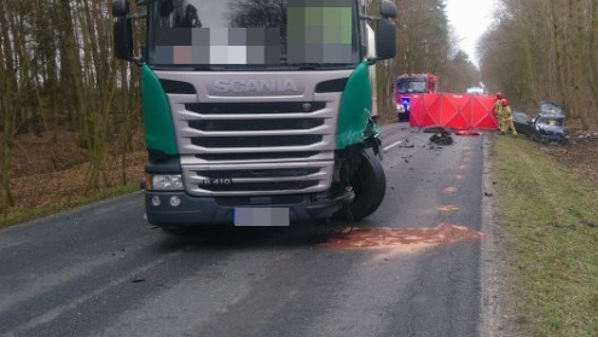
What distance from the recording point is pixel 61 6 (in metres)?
17.4

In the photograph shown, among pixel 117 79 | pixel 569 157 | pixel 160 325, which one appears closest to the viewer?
pixel 160 325

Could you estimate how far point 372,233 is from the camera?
915 cm

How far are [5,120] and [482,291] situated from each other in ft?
34.9

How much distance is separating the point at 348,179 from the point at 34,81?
1111 cm

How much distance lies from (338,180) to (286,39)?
176 cm

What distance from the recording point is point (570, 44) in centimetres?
3362

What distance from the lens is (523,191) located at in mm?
12492

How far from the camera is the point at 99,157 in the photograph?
52.3 ft

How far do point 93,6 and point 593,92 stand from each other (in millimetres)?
20339

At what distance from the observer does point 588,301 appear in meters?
6.19

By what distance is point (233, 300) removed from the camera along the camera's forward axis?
6581mm

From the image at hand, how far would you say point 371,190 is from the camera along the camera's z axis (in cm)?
945

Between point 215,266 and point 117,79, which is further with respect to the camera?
point 117,79

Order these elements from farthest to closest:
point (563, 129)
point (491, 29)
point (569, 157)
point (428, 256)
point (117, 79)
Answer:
1. point (491, 29)
2. point (563, 129)
3. point (569, 157)
4. point (117, 79)
5. point (428, 256)

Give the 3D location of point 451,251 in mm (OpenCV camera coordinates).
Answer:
(1751, 959, 7942)

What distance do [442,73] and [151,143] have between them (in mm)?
69583

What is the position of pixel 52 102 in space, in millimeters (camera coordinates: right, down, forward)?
(-9830, -2732, 29963)

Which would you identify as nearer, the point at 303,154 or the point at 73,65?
the point at 303,154

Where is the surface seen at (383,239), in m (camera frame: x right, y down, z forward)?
(1.07, 0.89, 8.76)

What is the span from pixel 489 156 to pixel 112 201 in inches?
399

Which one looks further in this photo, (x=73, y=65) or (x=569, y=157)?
(x=569, y=157)

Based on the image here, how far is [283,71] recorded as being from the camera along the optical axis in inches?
305
